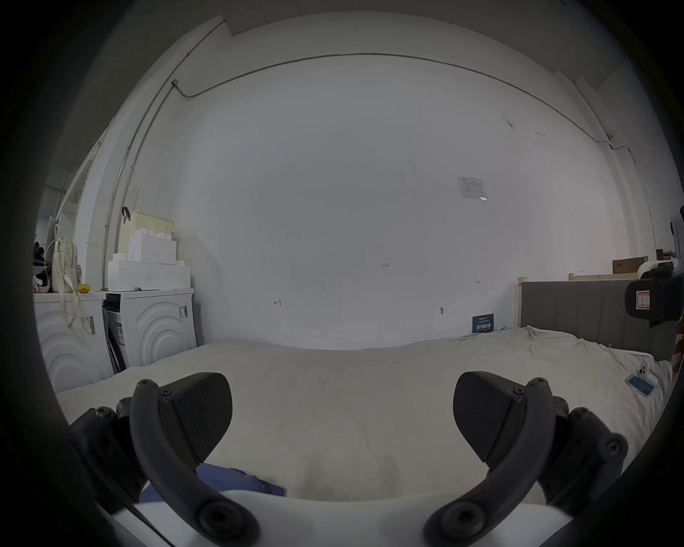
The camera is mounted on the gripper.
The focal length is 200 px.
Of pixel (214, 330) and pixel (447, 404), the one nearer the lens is pixel (447, 404).
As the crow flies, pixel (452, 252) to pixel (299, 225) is 950 millimeters.
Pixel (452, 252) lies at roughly 1120 millimeters from the camera.
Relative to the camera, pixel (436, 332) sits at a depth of 1103 millimeters.
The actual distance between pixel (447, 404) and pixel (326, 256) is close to 943 millimeters.
